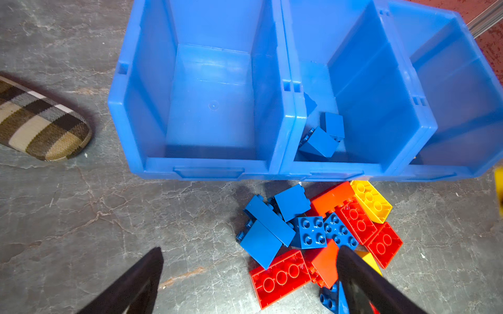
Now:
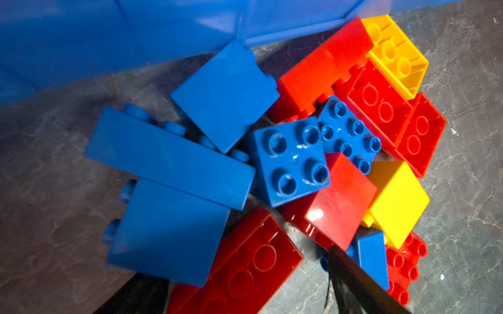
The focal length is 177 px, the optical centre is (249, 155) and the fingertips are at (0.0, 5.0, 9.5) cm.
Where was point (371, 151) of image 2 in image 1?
[351, 245]
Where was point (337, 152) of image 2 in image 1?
[332, 239]
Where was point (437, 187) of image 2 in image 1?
[408, 290]
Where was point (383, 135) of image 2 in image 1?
[359, 237]
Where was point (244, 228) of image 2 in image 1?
[286, 254]
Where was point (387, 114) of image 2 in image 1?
[362, 227]
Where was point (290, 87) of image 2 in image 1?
[315, 204]
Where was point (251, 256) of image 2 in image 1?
[287, 267]
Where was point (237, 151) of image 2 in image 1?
[290, 223]
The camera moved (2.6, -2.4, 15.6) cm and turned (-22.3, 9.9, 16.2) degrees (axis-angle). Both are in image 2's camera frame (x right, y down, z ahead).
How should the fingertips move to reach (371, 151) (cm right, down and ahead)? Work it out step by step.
In image 1: (351, 245)
Lens distortion: small
With the camera's turn undone = (351, 245) rotated by (22.3, -9.9, -16.2) degrees = (316, 144)
Disparity in x = 316 - 371 = -55 px
Pixels from centre = 316 - 249 = 67 px
Depth = (focal length * move right - pixels from centre * move ahead) / disparity = (177 * 2.6 - 67 * 15.6) / (-55) = (460.2 - 1045.2) / (-55) = -585 / (-55) = 10.6 cm
Right of the camera = (x - centre x) * depth / focal length = (371 - 249) * 10.6 / 177 = 7.3 cm
Down from the camera = (y - centre y) * depth / focal length = (151 - 155) * 10.6 / 177 = -0.2 cm
From the fingertips = (right, down, depth) - fingertips = (7.3, -0.2, 10.6) - (0.0, 5.0, 9.5) = (7.3, -5.2, 1.1) cm
Between the fingers? no
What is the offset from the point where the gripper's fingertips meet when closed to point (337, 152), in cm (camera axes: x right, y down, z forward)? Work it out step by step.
In image 1: (332, 239)
Lens distortion: small
With the camera's turn undone = (332, 239) rotated by (22.3, -9.9, -16.2) degrees = (301, 144)
Disparity in x = 301 - 337 = -36 px
Pixels from centre = 301 - 249 = 52 px
Depth = (focal length * move right - pixels from centre * move ahead) / disparity = (177 * 2.6 - 52 * 15.6) / (-36) = (460.2 - 811.2) / (-36) = -351 / (-36) = 9.8 cm
Right of the camera = (x - centre x) * depth / focal length = (337 - 249) * 9.8 / 177 = 4.9 cm
Down from the camera = (y - centre y) * depth / focal length = (152 - 155) * 9.8 / 177 = -0.2 cm
From the fingertips = (right, down, depth) - fingertips = (4.9, -0.2, 9.8) - (0.0, 5.0, 9.5) = (4.9, -5.2, 0.3) cm
Between the fingers? no
